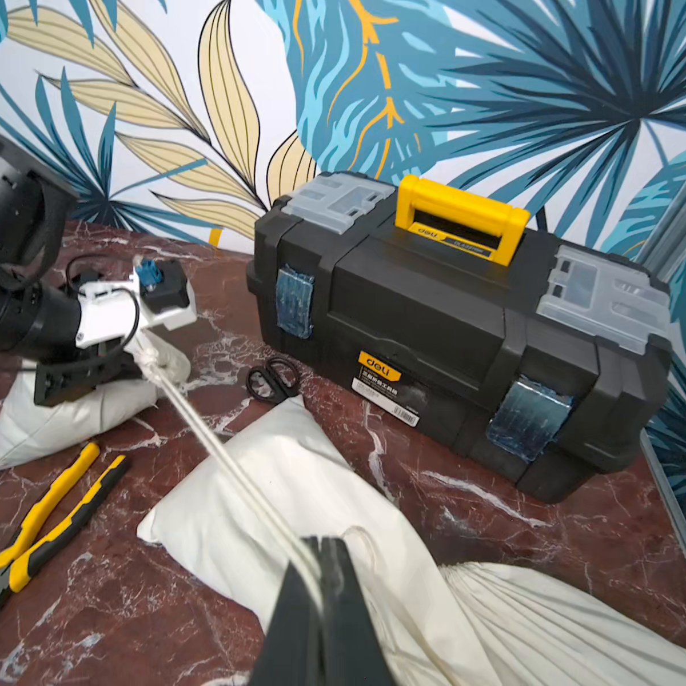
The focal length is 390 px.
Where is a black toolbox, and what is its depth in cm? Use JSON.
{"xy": [516, 358], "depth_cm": 32.3}
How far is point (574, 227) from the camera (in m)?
0.571
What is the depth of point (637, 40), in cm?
43.7
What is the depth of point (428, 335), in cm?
36.8
